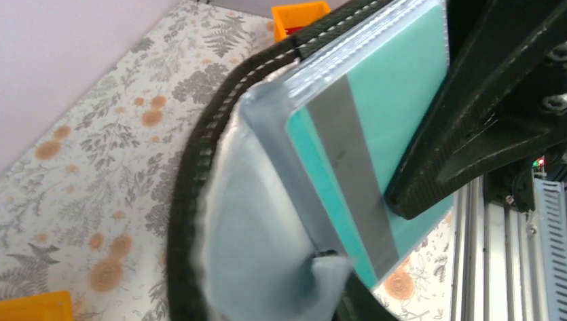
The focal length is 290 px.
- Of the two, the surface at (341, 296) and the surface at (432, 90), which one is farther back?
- The surface at (432, 90).
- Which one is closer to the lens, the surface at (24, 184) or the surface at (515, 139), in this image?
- The surface at (515, 139).
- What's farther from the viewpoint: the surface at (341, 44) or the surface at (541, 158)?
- The surface at (541, 158).
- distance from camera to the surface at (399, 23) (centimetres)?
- 7.4 centimetres.
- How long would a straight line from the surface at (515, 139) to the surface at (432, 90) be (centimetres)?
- 4.3 centimetres.
